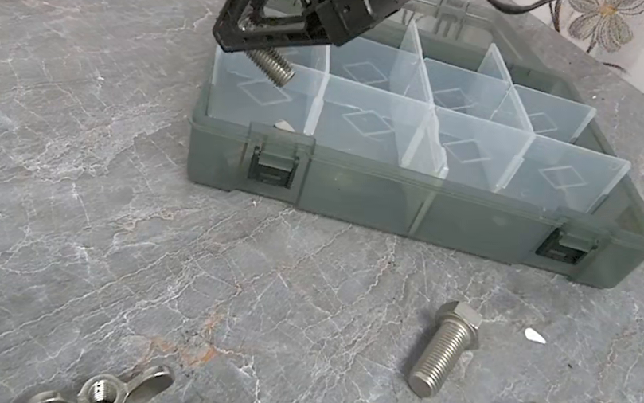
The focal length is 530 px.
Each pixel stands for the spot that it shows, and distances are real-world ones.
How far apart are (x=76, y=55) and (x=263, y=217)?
0.185m

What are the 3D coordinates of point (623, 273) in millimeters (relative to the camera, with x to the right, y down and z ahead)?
(188, 42, 357)

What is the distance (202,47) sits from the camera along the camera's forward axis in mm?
428

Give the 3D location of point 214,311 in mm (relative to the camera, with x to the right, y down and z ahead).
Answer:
(-54, 51, 262)

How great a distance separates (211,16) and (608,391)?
1.283 ft

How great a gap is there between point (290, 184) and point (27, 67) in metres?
0.197

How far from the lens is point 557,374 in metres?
0.307

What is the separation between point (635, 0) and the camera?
2.353 feet

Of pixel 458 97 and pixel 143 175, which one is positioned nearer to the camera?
pixel 143 175

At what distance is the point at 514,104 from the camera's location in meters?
0.383

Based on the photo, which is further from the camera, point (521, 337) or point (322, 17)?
point (521, 337)

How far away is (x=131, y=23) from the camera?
0.418 metres

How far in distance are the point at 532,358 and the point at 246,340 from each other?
0.530 ft

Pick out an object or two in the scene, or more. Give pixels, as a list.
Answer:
- shiny silver hex-head bolt (271, 64)

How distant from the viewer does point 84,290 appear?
0.246 m

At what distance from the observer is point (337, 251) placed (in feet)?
1.039

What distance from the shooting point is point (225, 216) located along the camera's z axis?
12.10 inches

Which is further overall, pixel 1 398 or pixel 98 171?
pixel 98 171
